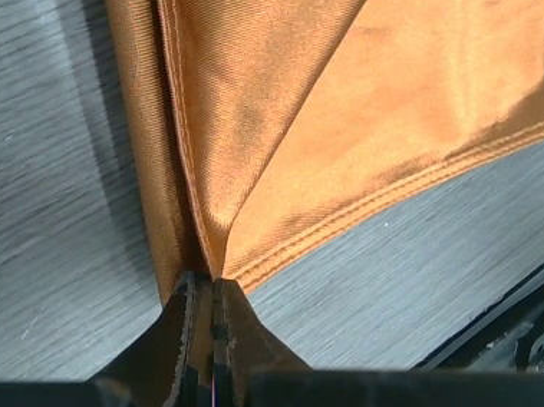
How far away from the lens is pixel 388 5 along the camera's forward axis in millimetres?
170

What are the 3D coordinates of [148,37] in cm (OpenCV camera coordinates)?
(-2.8, -3.7, 12.5)

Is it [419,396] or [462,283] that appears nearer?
[419,396]

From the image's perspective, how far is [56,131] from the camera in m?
0.125

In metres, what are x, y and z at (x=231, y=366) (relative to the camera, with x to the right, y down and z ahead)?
(-0.006, 0.025, 0.085)

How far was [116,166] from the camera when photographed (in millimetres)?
139

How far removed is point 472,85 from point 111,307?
0.493 feet

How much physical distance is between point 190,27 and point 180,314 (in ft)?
0.221

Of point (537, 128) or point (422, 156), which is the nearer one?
point (422, 156)

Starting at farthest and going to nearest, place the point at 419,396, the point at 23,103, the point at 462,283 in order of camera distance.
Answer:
the point at 462,283
the point at 23,103
the point at 419,396

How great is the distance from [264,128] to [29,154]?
63 millimetres

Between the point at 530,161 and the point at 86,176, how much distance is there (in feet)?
0.705

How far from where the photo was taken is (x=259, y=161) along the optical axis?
0.524 feet

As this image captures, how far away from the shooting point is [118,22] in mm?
120

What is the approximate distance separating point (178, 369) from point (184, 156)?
69mm

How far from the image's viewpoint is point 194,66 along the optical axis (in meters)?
0.137

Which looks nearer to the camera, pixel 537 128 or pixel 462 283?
pixel 537 128

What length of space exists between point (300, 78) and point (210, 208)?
0.044 metres

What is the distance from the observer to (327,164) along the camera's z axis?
0.604 feet

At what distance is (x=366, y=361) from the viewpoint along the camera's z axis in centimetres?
26.2

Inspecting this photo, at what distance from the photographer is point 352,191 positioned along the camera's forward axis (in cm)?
19.6

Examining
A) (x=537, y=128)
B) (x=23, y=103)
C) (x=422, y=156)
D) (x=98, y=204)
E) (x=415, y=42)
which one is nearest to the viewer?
(x=23, y=103)

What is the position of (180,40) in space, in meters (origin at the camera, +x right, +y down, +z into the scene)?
(-0.022, -0.038, 0.132)
